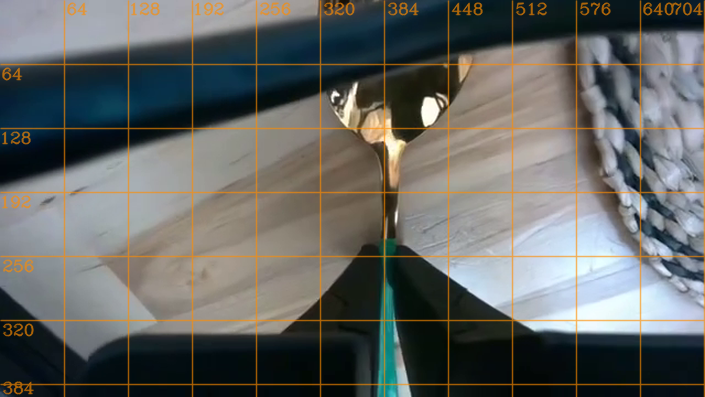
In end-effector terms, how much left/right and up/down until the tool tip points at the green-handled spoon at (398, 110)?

0.0 inches to the right, 1.8 inches up

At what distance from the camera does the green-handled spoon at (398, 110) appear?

Around 3.5 inches

